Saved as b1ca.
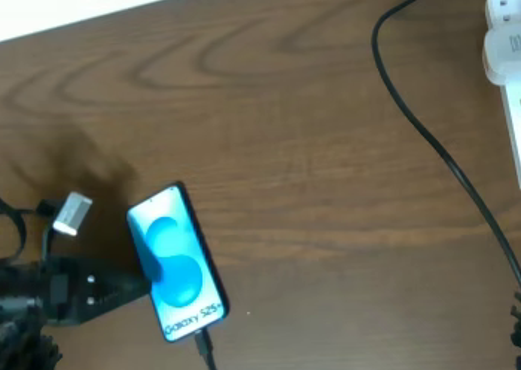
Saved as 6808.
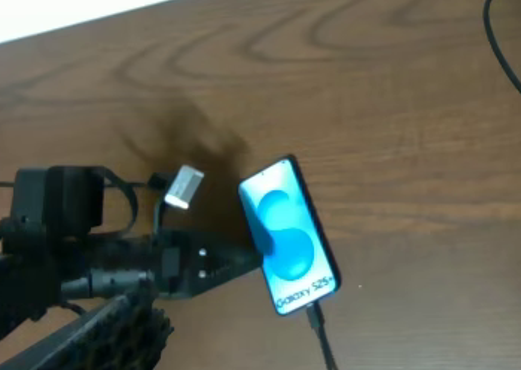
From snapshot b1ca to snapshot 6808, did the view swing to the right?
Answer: no
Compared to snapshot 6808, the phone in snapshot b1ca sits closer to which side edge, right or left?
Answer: left
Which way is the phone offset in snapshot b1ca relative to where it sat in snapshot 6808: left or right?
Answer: left
